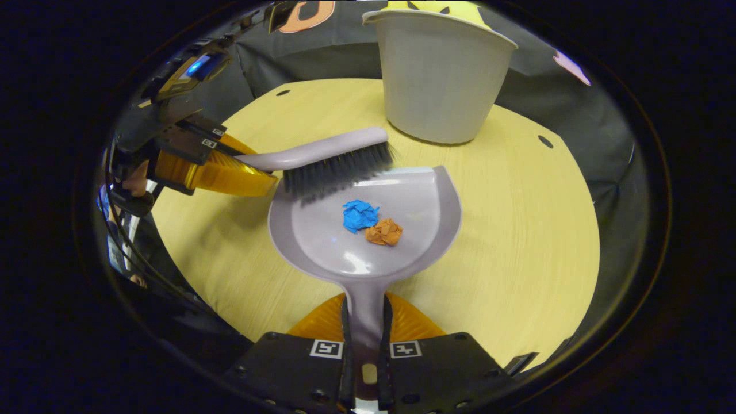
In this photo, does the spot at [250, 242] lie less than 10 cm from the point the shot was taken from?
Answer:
No
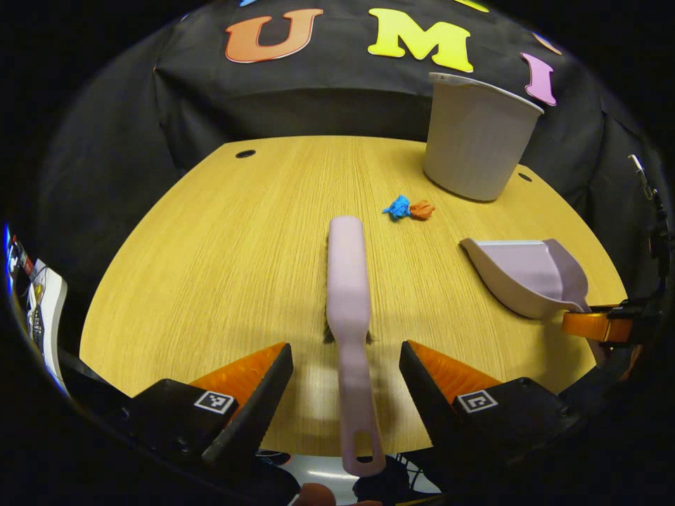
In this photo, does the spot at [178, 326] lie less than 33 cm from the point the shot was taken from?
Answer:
Yes
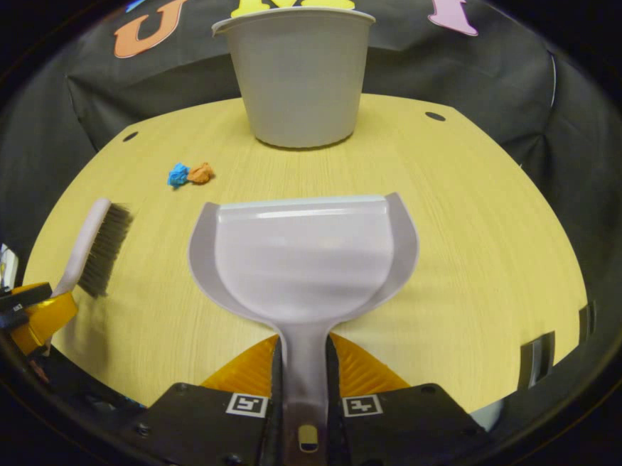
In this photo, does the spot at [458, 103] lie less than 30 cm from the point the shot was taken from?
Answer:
No
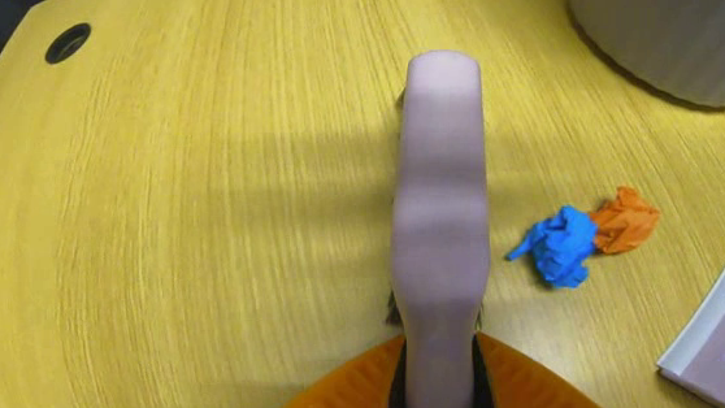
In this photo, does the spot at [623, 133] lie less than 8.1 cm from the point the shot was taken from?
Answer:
No
